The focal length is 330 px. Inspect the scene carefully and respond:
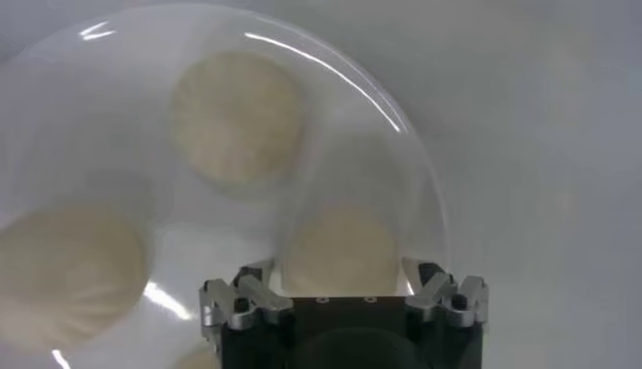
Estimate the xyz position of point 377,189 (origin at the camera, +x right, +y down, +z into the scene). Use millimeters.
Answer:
(38, 0, 237)

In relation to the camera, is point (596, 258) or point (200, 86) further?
point (596, 258)

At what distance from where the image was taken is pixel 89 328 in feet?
0.63

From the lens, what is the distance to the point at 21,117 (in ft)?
0.62

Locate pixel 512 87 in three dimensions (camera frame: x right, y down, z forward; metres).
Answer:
(0.144, -0.077, 0.253)

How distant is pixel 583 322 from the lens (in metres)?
0.27

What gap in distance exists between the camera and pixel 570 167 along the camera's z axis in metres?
0.26

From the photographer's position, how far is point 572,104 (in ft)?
0.86

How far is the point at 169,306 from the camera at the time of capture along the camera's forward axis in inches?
8.52

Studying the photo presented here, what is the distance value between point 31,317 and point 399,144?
0.24 metres

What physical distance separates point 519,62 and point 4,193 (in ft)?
1.17

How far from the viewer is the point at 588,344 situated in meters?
0.27

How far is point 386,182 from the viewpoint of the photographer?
231 millimetres

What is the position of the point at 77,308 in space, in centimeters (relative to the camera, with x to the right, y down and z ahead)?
(-14.2, 6.9, 19.0)

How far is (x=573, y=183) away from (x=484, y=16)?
149 millimetres

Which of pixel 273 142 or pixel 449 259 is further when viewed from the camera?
pixel 449 259

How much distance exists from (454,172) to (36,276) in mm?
273

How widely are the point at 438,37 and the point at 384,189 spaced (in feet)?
0.39

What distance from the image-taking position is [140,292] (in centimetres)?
21.2

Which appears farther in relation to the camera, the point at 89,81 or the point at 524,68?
the point at 524,68

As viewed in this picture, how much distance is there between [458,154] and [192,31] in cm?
19.9
